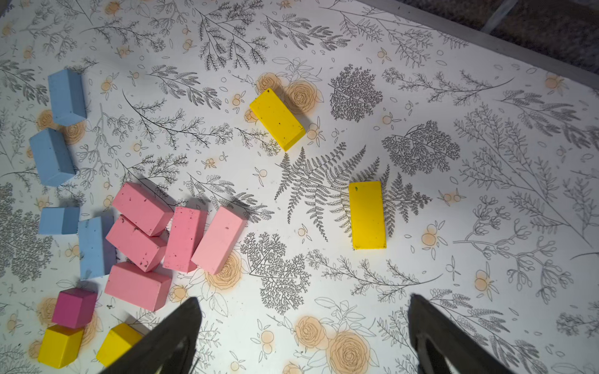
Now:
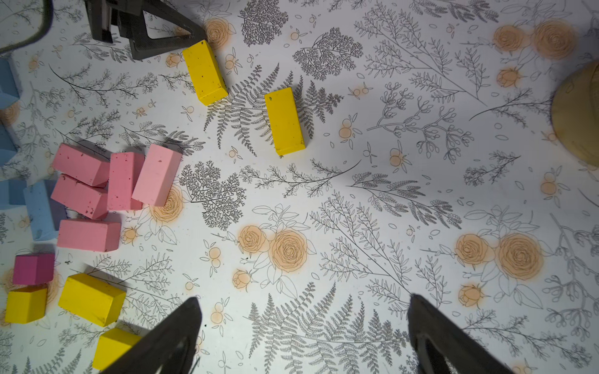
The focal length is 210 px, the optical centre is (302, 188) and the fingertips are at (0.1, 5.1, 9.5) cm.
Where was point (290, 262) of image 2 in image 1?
[348, 369]
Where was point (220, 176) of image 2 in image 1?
[285, 253]
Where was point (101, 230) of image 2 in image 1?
[154, 288]
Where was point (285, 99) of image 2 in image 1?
[372, 193]
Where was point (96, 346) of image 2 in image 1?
out of view
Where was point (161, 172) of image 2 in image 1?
[226, 240]
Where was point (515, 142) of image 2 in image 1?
out of view
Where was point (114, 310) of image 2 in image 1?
out of view
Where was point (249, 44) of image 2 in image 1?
[336, 117]
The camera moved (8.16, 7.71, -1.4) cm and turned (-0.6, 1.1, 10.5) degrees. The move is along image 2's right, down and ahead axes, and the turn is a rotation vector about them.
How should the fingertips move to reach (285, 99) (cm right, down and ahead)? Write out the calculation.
Same point in image 1: (372, 193)
Lens distortion: small
With the camera's turn undone = (372, 193) rotated by (0.6, -1.1, -10.5) degrees = (367, 178)
Shift in x = 367 - 285 = 82 px
Pixels from centre = 367 - 302 = 65 px
Depth = (focal length * move right - pixels from centre * move ahead) / shift = (210 * 8.16 - 65 * (-1.4)) / 82 = (1713.6 - (-91)) / 82 = 1804.6 / 82 = 22.0 cm
Right of the camera ~ -1.8 cm
Down from the camera ~ -8.7 cm
From the fingertips = (right, down, depth) - fingertips = (-1.8, -8.7, 22.0) - (0.1, 5.1, 9.5) = (-1.9, -13.8, 12.5) cm
Would the fingertips close on that exact spot? no
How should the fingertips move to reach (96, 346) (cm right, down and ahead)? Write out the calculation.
Same point in image 1: out of view, so can't triangulate
Depth ~ 21.7 cm
Right of the camera ~ -21.3 cm
Down from the camera ~ 15.3 cm
From the fingertips = (right, down, depth) - fingertips = (-21.3, 15.3, 21.7) - (0.1, 5.1, 9.5) = (-21.4, 10.2, 12.2) cm
Would the fingertips close on that exact spot? no
